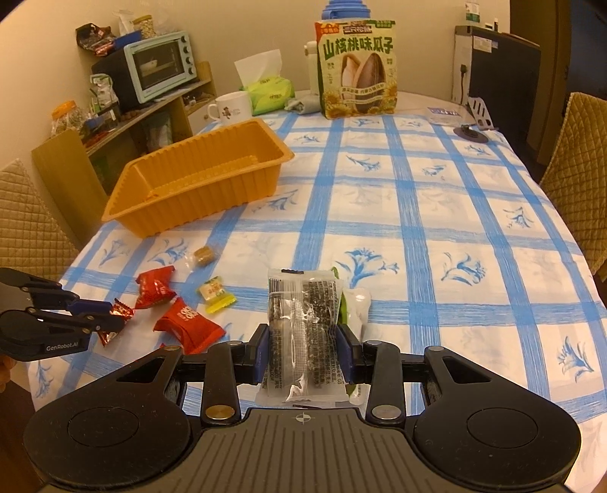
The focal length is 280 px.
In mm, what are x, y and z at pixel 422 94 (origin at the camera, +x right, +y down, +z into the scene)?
(568, -798, 1087)

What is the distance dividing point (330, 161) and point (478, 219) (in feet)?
0.843

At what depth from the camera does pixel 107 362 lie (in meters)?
0.236

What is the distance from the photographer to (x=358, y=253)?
1.006ft

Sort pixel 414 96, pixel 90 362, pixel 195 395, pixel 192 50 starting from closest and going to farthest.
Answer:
1. pixel 195 395
2. pixel 90 362
3. pixel 414 96
4. pixel 192 50

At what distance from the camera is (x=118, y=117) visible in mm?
847

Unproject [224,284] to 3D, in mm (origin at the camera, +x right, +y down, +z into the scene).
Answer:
(-84, 24, 296)

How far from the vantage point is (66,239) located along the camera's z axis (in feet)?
2.522

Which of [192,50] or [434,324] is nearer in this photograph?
[434,324]

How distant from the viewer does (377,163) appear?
0.443m

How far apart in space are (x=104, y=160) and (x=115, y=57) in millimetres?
511

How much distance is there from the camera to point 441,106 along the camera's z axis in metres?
0.679

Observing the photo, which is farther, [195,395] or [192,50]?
[192,50]

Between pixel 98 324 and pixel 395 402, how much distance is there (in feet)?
0.883

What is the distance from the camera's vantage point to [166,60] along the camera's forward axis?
995mm

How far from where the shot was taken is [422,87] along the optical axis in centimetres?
106.4

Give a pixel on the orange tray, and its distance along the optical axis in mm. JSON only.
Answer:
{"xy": [213, 190], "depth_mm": 350}

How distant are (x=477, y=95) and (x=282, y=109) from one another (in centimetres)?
72.8
